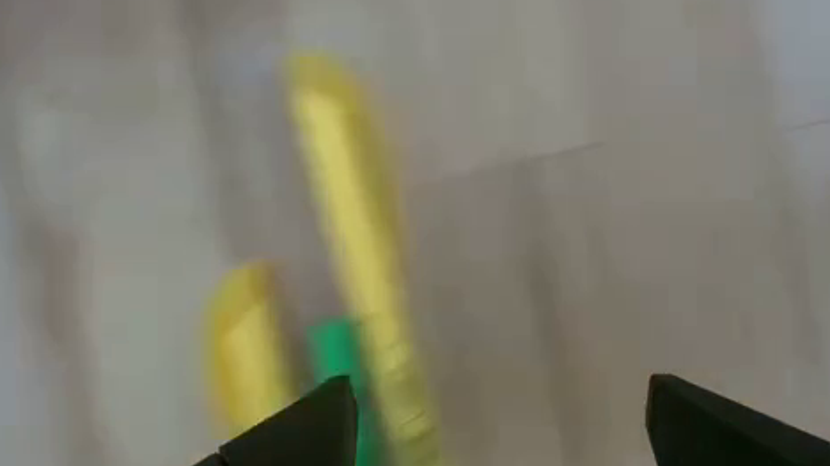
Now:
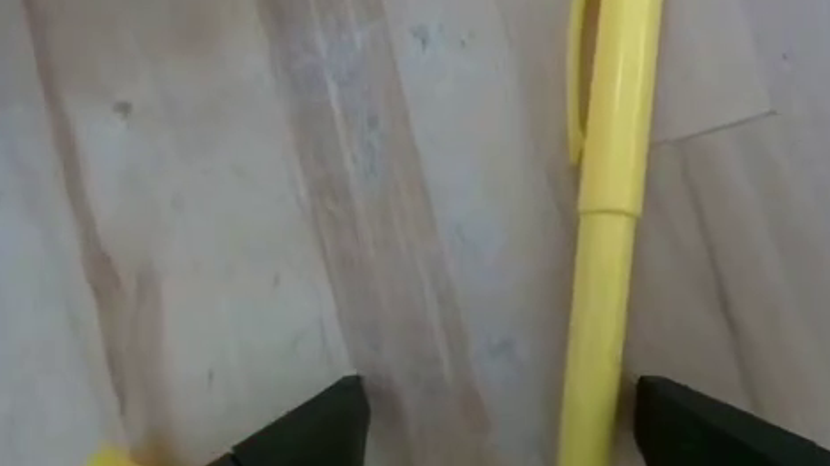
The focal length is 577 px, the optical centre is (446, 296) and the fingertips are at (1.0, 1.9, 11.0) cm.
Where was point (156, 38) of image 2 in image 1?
[85, 36]
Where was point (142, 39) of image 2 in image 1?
[73, 37]
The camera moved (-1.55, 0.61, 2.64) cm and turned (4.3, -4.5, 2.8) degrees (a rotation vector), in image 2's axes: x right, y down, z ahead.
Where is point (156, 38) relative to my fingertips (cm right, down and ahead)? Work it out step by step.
In image 1: (85, 36)
Lens distortion: small
Without the rotation = (85, 36) rotated by (-4.3, 4.5, -2.8) degrees = (144, 112)
Disparity in y = 112 - 38 = 74 px
Pixels from centre = 112 - 296 = -184 px
Depth = (focal length × move down - pixels from centre × move ahead) / disparity = (577 × 0.61 - (-184) × 2.64) / 74 = (351.97 - (-485.76)) / 74 = 837.73 / 74 = 11.3 cm
Right of the camera = (x - centre x) × depth / focal length = (156 - 446) × 11.3 / 577 = -5.7 cm
Down from the camera = (y - centre y) × depth / focal length = (38 - 296) × 11.3 / 577 = -5.1 cm
From the fingertips = (right, down, depth) - fingertips = (-5.7, -5.1, 11.3) - (1.0, 1.9, 11.0) = (-6.7, -7.0, 0.3) cm
Is that point where the fingertips would close? no
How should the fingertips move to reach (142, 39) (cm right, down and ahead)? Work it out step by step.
In image 1: (73, 37)
Lens distortion: small
Without the rotation = (73, 37) rotated by (-4.3, 4.5, -2.8) degrees = (133, 114)
Disparity in y = 114 - 39 = 75 px
Pixels from centre = 114 - 296 = -182 px
Depth = (focal length × move down - pixels from centre × move ahead) / disparity = (577 × 0.61 - (-182) × 2.64) / 75 = (351.97 - (-480.48)) / 75 = 832.45 / 75 = 11.1 cm
Right of the camera = (x - centre x) × depth / focal length = (142 - 446) × 11.1 / 577 = -5.8 cm
Down from the camera = (y - centre y) × depth / focal length = (39 - 296) × 11.1 / 577 = -4.9 cm
From the fingertips = (right, down, depth) - fingertips = (-5.8, -4.9, 11.1) - (1.0, 1.9, 11.0) = (-6.8, -6.8, 0.1) cm
Is that point where the fingertips would close? no
